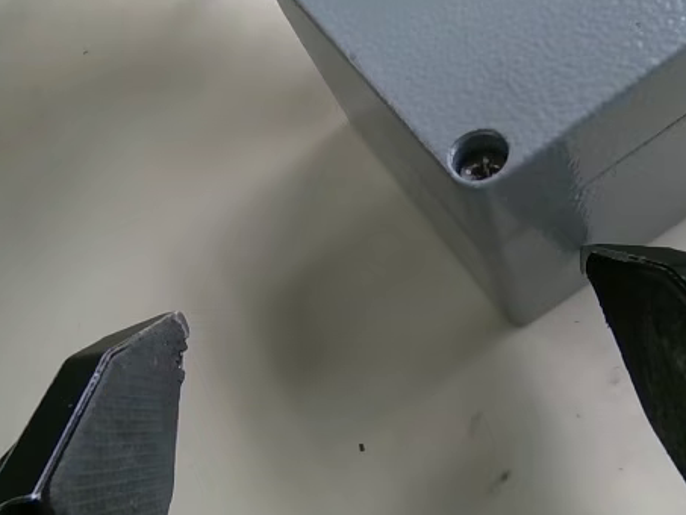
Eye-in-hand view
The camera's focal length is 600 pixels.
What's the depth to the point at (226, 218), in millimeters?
Depth: 154 millimeters.
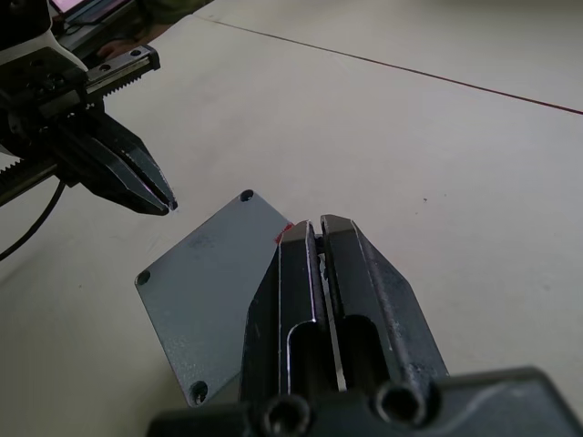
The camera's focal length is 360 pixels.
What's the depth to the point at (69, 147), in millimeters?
Depth: 151 millimeters.
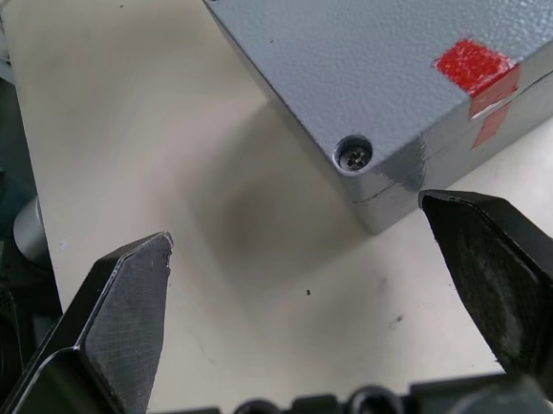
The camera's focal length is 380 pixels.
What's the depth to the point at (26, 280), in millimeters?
Depth: 285 millimeters.
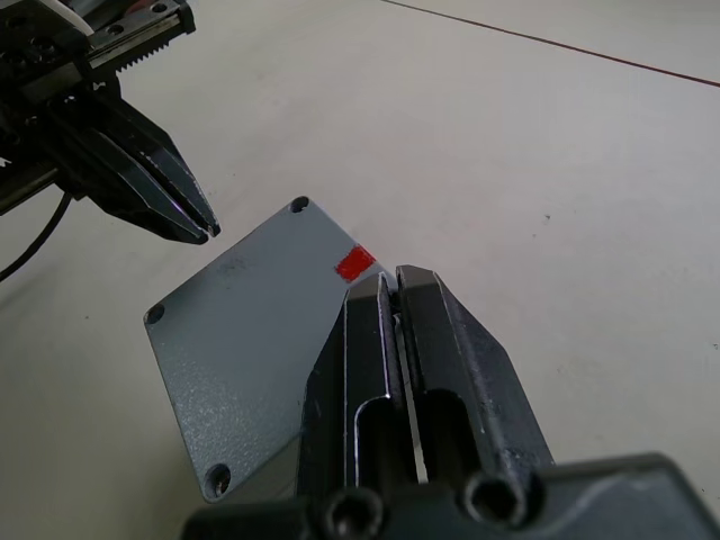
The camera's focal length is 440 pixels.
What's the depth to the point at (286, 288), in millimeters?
Depth: 136 millimeters.
